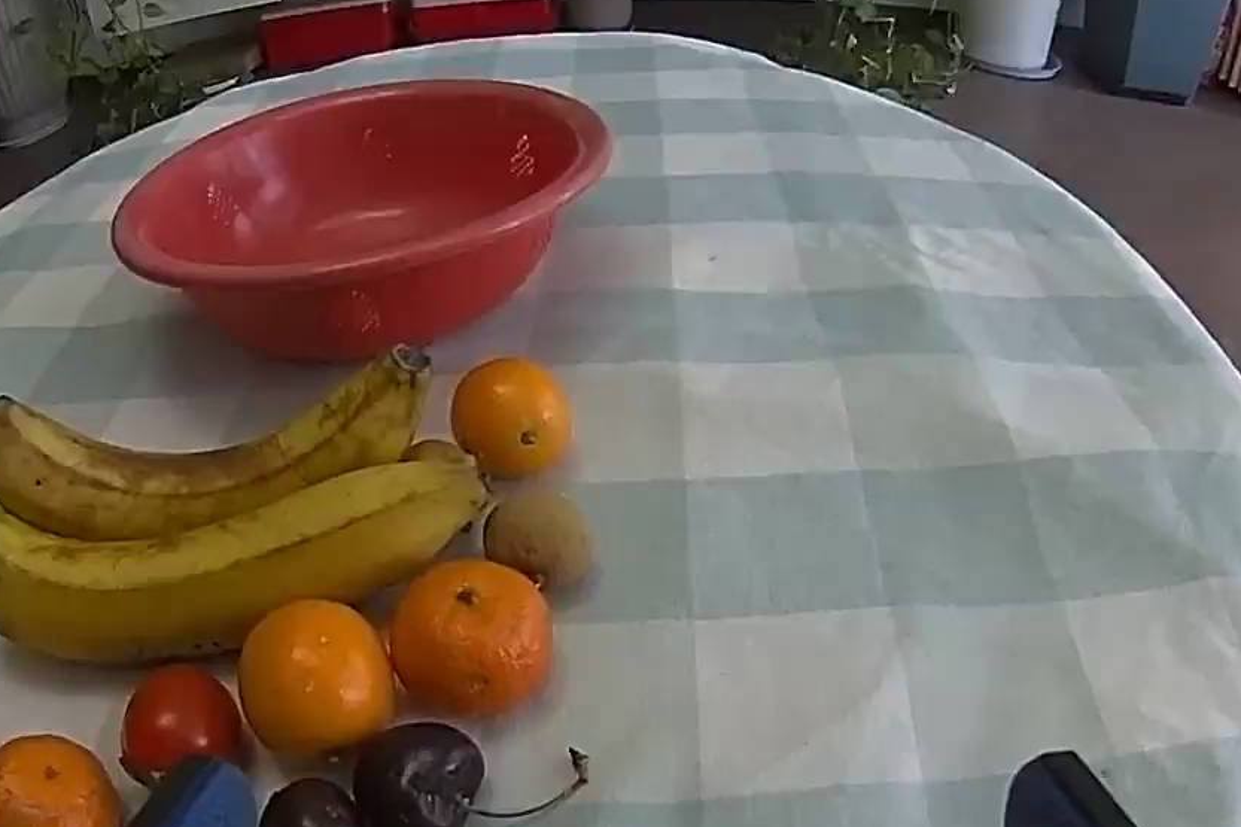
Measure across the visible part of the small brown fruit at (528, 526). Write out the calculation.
Actual span ≈ 3.0 cm
Opposite edges: (493, 508), (594, 562)
Span in pixels = √((594 − 493)² + (562 − 508)²) = 115 px
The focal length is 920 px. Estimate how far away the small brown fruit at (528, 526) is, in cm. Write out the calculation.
Distance = focal length × actual span / span in pixels = 920 × 3.0 / 115 = 24.0 cm
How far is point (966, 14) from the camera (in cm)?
182.2
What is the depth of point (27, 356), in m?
0.337
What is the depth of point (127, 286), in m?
0.374
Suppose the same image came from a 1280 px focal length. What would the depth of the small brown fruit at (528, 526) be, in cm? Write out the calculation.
Distance = focal length × actual span / span in pixels = 1280 × 3.0 / 115 = 33.4 cm
